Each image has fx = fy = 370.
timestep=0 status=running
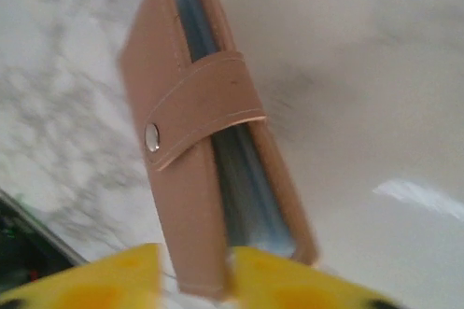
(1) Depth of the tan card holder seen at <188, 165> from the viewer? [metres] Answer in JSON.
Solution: {"value_m": 0.107}
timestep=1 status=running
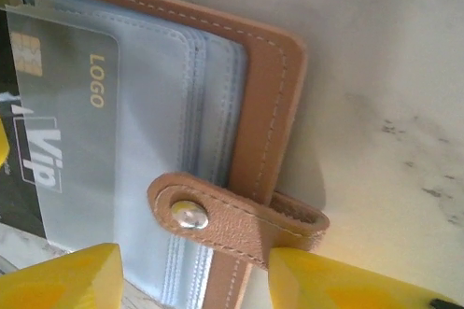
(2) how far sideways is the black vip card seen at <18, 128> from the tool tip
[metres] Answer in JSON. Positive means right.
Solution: {"right_m": -0.058}
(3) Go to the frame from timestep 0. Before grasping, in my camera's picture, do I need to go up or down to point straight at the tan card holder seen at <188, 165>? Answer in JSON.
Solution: {"value": "up"}
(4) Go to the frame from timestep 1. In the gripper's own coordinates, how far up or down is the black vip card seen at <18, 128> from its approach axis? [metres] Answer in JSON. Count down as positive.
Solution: {"down_m": -0.021}
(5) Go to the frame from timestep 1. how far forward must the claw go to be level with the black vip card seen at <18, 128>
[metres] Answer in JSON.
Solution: {"value_m": 0.035}
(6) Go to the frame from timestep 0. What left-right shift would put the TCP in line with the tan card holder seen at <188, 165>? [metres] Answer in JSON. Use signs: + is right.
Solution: {"right_m": -0.003}
